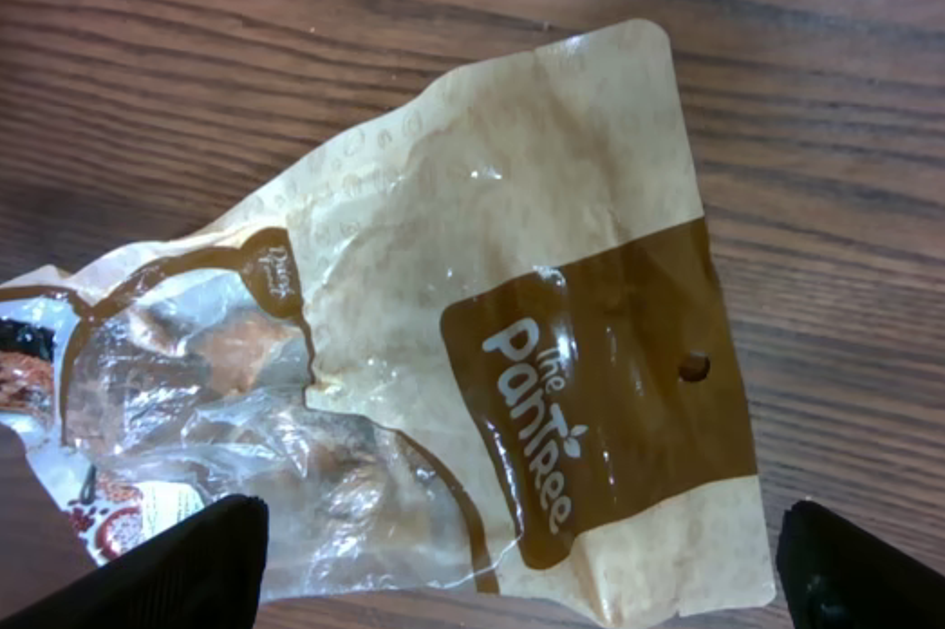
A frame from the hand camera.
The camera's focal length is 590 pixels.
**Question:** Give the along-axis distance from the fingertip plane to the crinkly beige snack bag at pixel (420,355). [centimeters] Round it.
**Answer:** 4 cm more.

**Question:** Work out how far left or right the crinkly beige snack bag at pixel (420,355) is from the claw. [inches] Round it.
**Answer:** Roughly 1 in to the left.

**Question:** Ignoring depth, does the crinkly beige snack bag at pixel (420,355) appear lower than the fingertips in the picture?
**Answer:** No.

